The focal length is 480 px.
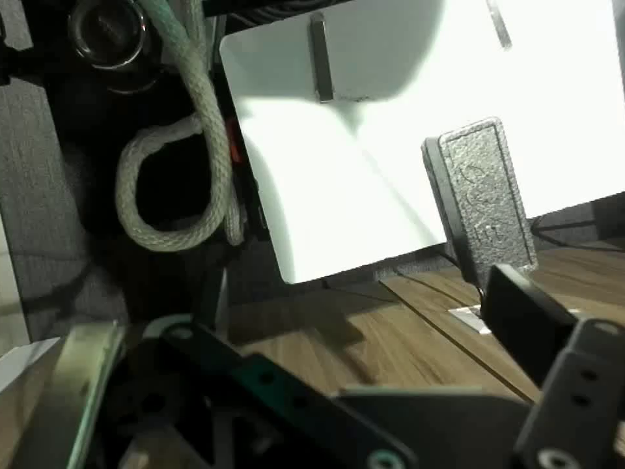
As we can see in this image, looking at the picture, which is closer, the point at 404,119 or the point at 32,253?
the point at 404,119

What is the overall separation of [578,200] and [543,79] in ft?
0.331

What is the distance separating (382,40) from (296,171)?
118 mm

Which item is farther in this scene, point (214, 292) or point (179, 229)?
point (179, 229)

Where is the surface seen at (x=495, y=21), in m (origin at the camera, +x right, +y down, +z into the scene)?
(0.139, -0.163, 0.377)

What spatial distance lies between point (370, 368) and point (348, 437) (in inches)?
31.47

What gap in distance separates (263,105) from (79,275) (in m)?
1.130

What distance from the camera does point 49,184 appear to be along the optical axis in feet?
4.095

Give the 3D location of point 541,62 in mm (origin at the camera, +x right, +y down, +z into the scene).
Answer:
(176, -133, 386)

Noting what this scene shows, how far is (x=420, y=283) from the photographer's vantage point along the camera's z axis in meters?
1.299

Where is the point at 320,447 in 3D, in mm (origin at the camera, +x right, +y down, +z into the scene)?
(1, 32, 72)

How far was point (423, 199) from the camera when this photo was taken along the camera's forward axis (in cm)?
38.9

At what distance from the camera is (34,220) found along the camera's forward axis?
4.111ft

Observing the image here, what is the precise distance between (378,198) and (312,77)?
0.106 meters

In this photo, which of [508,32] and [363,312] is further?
[363,312]

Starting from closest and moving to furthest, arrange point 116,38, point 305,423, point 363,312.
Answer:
1. point 305,423
2. point 116,38
3. point 363,312

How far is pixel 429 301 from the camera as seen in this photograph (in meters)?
1.149

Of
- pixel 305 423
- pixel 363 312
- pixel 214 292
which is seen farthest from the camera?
pixel 363 312

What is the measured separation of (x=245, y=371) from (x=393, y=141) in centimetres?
31.4

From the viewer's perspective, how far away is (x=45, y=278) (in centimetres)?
127.3

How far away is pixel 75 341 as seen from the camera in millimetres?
102

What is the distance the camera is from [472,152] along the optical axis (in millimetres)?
369

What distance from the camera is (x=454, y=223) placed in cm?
37.9
